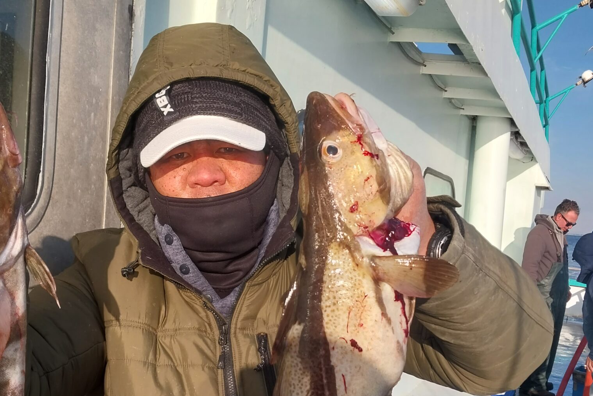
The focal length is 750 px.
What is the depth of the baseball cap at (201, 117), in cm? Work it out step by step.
Endpoints: (133, 139), (282, 131)
Actual size ≈ 19.9 cm
Apparent size = √((282 − 133)² + (139 − 131)²) = 149 px
Distance = focal length × actual size ÷ apparent size = 750 × 19.9 ÷ 149 = 100.2 cm
